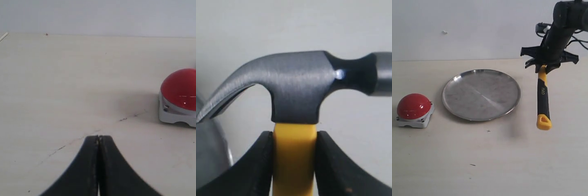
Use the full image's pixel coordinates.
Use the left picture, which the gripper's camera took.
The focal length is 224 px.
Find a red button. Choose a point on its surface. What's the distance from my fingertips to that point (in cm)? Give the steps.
Where the fingertips would meet: at (100, 152), depth ≈ 12.0 cm
Red button: at (190, 90), depth ≈ 34.1 cm
Forward = object depth - fingertip depth = 34.1 - 12.0 = 22.1 cm
Right of the fingertips ≈ 13.9 cm
Down from the fingertips ≈ -3.6 cm
Total distance = √(forward² + right² + down²) = √(22.1² + 13.9² + (-3.6)²) = 26.4 cm
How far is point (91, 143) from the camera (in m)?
0.104
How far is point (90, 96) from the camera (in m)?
0.434
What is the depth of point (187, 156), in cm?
31.8
